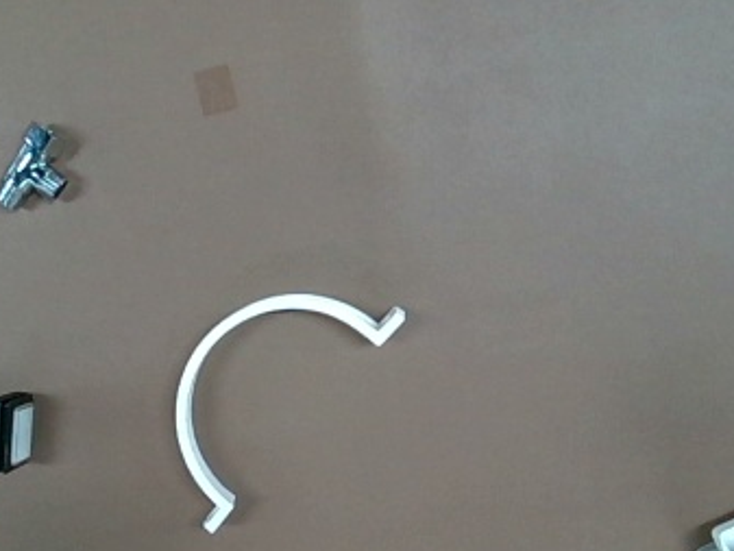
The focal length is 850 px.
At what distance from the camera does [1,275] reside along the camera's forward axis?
559 mm

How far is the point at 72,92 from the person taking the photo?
0.556m

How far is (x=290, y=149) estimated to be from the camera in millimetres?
568

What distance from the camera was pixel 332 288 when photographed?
1.885ft

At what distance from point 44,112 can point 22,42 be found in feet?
0.155

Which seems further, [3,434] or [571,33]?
[571,33]

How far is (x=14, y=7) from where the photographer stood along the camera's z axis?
550mm

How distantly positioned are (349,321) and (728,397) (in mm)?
266

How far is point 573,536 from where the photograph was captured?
595mm

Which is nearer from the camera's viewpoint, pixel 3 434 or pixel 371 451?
pixel 3 434

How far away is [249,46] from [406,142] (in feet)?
0.397

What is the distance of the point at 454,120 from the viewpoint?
1.884ft

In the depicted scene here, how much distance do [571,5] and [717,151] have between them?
0.448ft

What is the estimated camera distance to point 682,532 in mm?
600

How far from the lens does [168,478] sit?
0.574 m

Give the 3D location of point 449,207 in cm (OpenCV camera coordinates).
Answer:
(5.4, -4.4, 57.7)

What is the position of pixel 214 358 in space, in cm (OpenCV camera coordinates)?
(-10.5, 5.7, 57.1)

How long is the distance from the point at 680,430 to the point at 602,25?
10.92 inches

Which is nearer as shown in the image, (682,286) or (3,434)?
(3,434)

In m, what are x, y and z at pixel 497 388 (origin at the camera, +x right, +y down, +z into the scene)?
(0.089, 0.078, 0.586)

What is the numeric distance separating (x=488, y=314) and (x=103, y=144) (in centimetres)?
28.4
